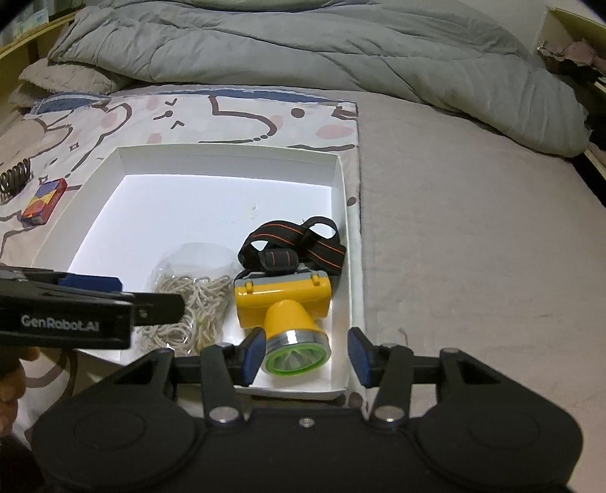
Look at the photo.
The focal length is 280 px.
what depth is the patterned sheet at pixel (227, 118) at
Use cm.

Approx. 44.2 centimetres

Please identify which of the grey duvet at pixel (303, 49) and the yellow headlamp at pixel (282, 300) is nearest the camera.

The yellow headlamp

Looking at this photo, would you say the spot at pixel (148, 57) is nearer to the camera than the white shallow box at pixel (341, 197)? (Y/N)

N

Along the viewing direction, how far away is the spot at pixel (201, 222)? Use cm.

Approx. 30.3 centimetres

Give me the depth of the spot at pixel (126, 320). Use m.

Approx. 0.099 metres

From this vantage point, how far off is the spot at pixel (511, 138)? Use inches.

Approx. 24.1 inches

